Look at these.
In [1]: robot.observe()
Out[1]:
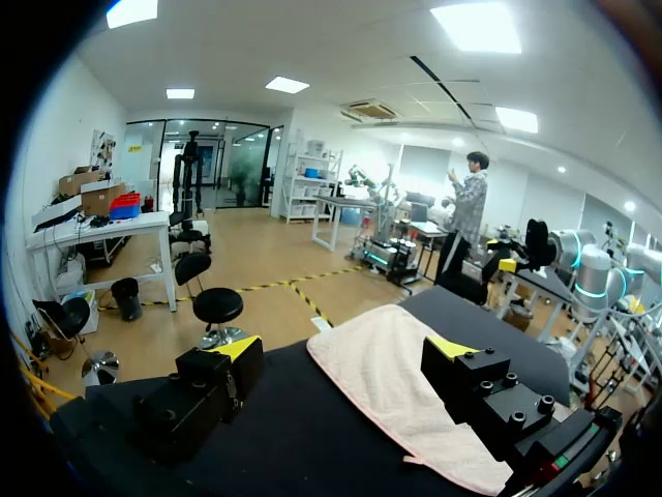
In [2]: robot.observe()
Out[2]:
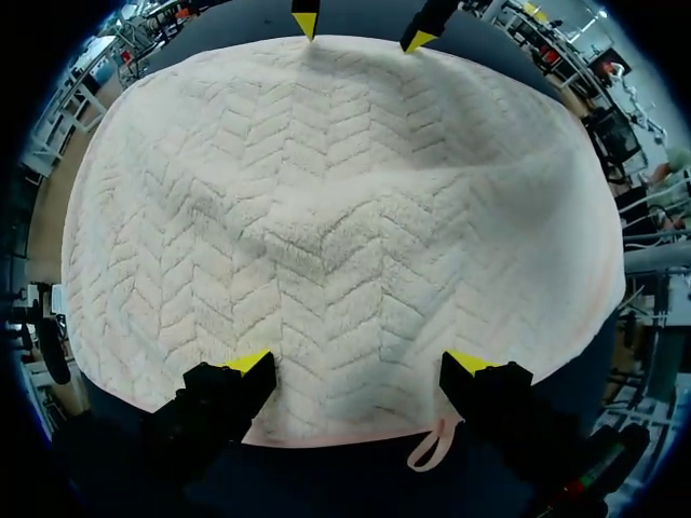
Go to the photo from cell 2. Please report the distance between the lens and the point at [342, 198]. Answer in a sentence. The image puts the point at [342, 198] at a depth of 0.11 m.
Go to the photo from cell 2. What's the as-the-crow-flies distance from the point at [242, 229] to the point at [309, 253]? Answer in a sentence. Measured in 3D, the distance from the point at [242, 229] to the point at [309, 253] is 0.04 m.
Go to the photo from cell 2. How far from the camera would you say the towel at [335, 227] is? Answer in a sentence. The towel at [335, 227] is at a depth of 0.11 m.
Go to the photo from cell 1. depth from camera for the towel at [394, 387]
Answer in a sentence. Seen from the camera, the towel at [394, 387] lies at a depth of 0.35 m.
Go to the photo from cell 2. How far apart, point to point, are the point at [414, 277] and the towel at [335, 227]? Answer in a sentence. Measured point to point, the point at [414, 277] and the towel at [335, 227] are 0.05 m apart.
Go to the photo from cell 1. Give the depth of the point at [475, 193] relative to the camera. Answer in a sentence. From the lens, the point at [475, 193] is about 1.70 m away.
